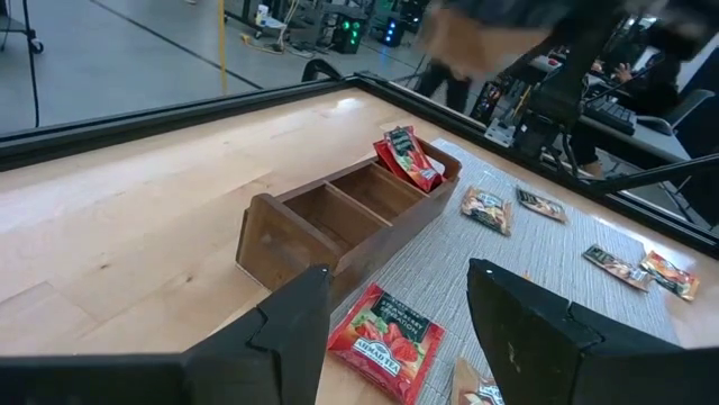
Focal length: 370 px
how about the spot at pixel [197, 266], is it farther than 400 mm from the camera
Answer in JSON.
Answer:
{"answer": false}
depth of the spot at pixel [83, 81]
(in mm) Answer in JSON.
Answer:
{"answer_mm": 2076}
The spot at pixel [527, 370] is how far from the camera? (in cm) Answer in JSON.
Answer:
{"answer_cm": 7.3}
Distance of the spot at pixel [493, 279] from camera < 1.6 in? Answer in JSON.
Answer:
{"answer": false}
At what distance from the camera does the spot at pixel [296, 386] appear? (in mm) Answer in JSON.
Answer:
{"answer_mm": 70}
